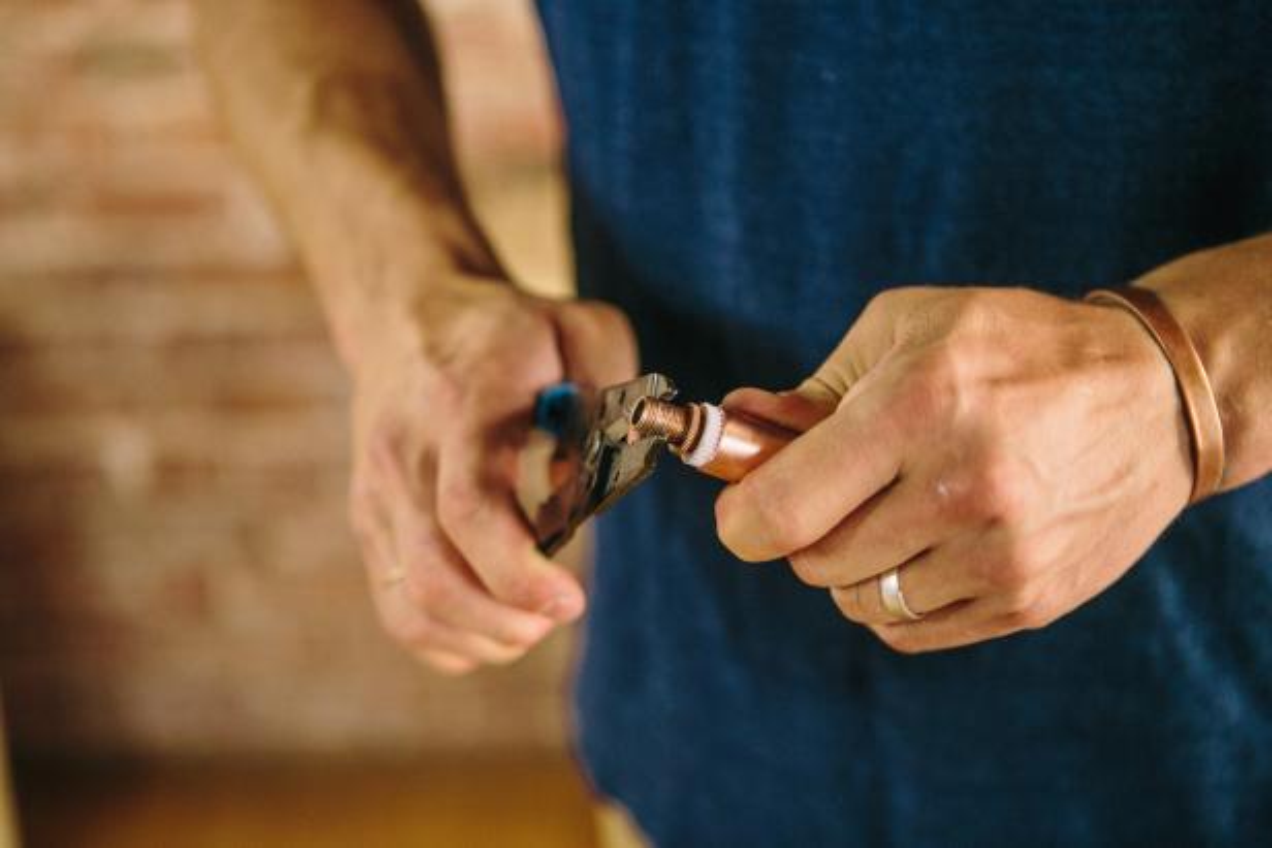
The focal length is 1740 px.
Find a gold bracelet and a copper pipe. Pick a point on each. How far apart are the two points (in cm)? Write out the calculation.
Gold bracelet: pixel (1184, 378), depth ≈ 38.6 cm
Copper pipe: pixel (715, 428), depth ≈ 38.1 cm
Offset across the image ≈ 10.4 cm
Depth offset = 38.6 - 38.1 = 0.5 cm
Total distance = √(offset across the image² + depth offset²) = √(10.4² + 0.5²) = 10.4 cm
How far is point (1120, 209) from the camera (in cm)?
45.6
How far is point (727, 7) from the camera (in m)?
0.471
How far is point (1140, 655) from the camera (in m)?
0.497
